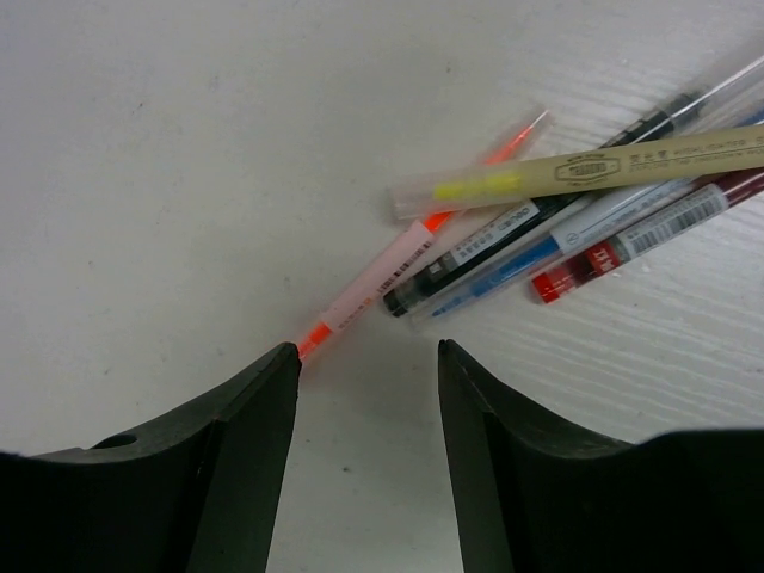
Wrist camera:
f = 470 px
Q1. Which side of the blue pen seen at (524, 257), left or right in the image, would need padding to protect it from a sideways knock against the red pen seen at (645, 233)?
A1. Right

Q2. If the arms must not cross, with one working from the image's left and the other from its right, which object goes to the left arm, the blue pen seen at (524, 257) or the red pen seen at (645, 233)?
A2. The blue pen

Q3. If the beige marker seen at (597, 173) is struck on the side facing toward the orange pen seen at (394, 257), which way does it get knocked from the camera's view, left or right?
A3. Right

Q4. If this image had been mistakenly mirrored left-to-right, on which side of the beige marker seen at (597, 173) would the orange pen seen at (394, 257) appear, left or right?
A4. Right

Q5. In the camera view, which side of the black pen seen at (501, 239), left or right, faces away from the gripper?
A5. Right

